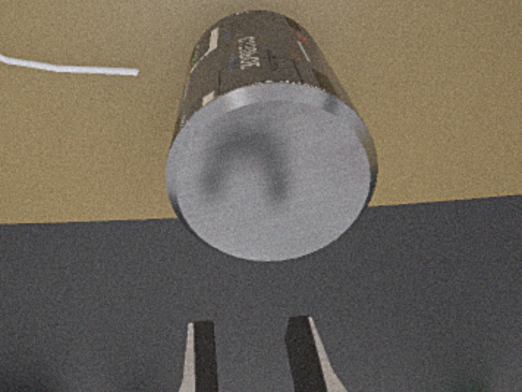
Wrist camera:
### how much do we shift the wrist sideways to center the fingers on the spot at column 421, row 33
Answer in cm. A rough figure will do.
From here, 11 centimetres right.

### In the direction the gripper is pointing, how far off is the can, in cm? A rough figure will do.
Looks like 3 centimetres.

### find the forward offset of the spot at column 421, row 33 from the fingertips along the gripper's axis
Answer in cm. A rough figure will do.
Approx. 14 centimetres.

